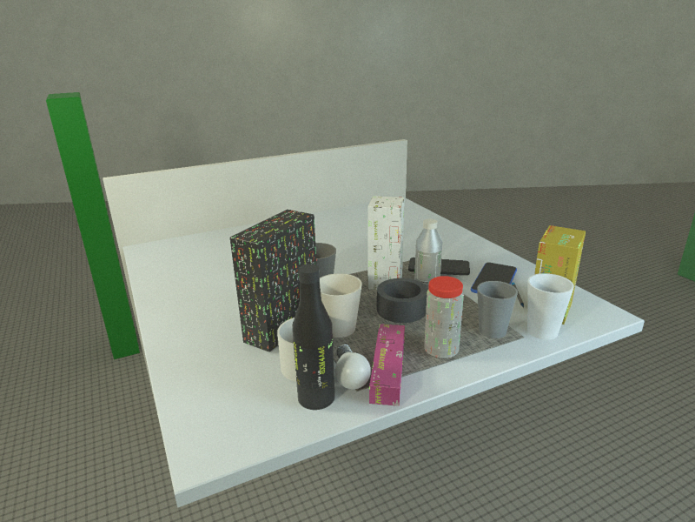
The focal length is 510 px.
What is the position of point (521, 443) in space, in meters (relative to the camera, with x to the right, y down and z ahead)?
(0.605, 0.632, 1.759)

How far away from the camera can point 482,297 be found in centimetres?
92.6

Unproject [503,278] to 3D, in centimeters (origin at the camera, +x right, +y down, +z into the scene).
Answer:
(35.7, 4.1, 116.0)

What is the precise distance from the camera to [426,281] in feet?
3.68

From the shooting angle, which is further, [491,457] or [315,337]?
[491,457]

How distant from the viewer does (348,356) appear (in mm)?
816

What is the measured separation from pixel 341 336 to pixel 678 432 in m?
1.51

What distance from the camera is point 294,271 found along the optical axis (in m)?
0.94

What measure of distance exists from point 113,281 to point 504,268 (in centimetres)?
163.2

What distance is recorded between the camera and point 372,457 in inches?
67.58

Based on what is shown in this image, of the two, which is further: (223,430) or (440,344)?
(440,344)

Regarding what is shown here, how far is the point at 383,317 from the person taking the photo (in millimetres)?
1026

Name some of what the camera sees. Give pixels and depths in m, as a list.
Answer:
- box (387, 365): 0.826 m
- bottle (313, 344): 0.739 m
- jar (443, 317): 0.857 m

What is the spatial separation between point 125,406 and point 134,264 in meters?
0.94

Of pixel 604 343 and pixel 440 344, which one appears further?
pixel 604 343

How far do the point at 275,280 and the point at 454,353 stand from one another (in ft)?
1.12

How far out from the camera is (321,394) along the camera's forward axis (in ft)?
2.56

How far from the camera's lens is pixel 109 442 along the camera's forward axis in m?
1.80
